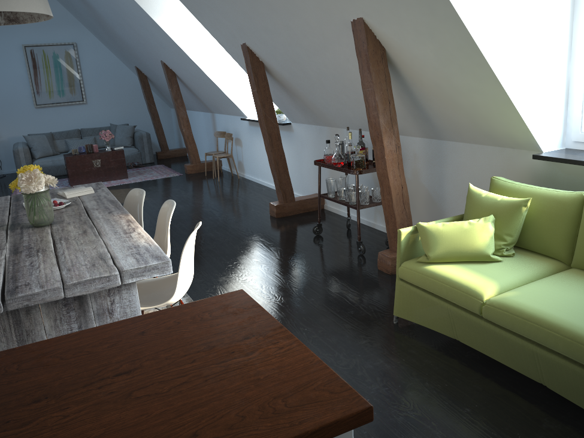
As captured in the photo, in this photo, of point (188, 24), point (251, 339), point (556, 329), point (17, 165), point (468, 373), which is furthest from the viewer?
point (17, 165)

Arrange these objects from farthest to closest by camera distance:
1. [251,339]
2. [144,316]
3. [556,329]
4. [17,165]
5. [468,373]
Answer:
[17,165], [468,373], [556,329], [144,316], [251,339]

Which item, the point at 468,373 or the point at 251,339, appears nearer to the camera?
the point at 251,339

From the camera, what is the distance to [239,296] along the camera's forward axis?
1618mm

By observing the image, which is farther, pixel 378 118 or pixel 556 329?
pixel 378 118

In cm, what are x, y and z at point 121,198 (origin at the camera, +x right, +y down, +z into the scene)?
(-240, -29, 752)

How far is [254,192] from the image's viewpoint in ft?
23.9

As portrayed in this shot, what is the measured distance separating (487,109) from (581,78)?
565mm

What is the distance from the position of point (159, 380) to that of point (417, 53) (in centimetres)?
285

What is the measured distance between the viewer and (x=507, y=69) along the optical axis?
3.08m

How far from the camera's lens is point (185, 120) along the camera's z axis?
881 centimetres

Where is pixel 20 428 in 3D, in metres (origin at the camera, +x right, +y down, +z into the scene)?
(-0.55, 0.42, 1.07)

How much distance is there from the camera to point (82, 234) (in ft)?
9.61

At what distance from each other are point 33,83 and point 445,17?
31.8 feet

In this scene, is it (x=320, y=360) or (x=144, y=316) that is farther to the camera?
(x=144, y=316)

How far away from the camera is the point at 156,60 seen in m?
8.77

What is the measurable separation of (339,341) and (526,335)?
1.10 m

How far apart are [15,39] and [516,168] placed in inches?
392

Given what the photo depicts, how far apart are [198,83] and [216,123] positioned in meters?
1.09

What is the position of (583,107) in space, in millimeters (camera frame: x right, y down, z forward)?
(1805, -689, 3269)

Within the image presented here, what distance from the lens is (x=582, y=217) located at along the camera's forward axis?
9.19ft

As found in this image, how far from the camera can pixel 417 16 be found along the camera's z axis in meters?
3.10

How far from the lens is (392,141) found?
3818mm
